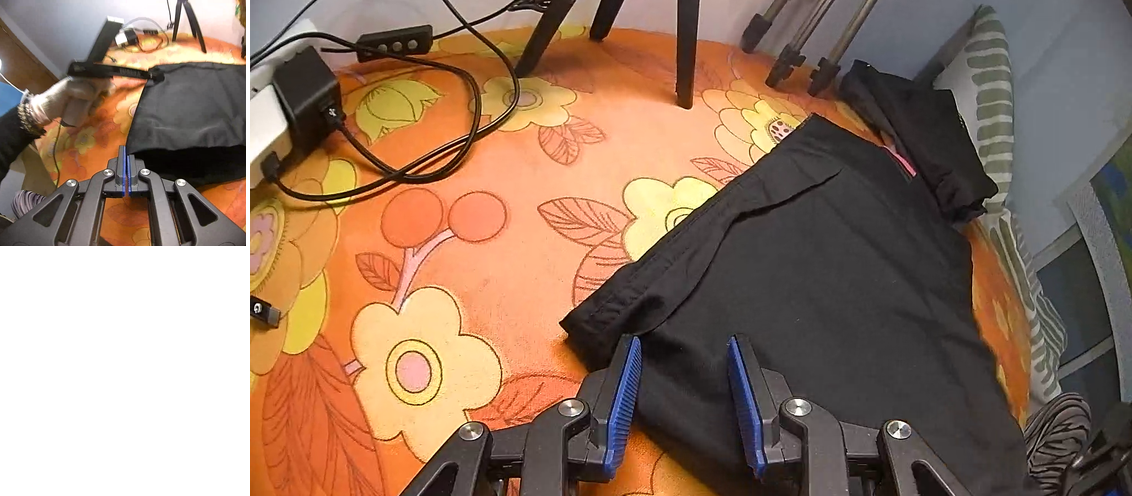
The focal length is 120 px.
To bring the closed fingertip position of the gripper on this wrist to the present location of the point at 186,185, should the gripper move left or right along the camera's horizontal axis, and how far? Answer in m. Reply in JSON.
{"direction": "right", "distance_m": 0.041}

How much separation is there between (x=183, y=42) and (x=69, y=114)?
402 mm

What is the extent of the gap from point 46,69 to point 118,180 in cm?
179.8

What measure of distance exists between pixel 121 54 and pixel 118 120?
28.4 centimetres

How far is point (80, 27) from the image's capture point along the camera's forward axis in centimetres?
52.3

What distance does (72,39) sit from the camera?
0.665 m

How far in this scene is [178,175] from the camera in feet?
0.456

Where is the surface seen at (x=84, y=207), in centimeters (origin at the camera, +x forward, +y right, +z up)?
(4.8, -2.0, -4.5)

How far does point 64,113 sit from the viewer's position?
202 millimetres

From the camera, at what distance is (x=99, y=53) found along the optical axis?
0.149 meters

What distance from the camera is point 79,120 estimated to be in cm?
21.3

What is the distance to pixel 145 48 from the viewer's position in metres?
0.336

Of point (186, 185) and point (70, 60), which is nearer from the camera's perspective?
point (186, 185)

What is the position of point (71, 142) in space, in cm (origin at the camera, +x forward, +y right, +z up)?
(27.9, -13.4, -5.0)

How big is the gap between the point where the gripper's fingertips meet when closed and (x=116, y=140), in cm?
10.0

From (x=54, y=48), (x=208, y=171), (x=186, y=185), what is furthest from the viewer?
(x=54, y=48)

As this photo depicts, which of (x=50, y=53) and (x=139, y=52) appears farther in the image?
(x=50, y=53)

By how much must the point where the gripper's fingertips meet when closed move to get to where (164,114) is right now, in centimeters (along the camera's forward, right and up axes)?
(4.4, 6.3, 4.6)

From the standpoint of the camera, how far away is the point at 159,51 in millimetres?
301

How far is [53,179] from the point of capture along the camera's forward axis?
252 millimetres

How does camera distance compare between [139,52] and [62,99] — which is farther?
[139,52]

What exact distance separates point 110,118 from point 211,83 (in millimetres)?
232

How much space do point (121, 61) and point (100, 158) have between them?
30.9cm

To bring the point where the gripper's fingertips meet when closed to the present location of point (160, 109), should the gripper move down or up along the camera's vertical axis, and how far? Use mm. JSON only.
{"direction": "up", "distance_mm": 53}

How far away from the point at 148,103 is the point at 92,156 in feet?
0.511

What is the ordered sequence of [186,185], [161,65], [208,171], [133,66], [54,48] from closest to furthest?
1. [186,185]
2. [208,171]
3. [161,65]
4. [133,66]
5. [54,48]

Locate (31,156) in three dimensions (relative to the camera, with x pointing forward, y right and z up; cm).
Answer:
(97.7, -103.2, -38.2)
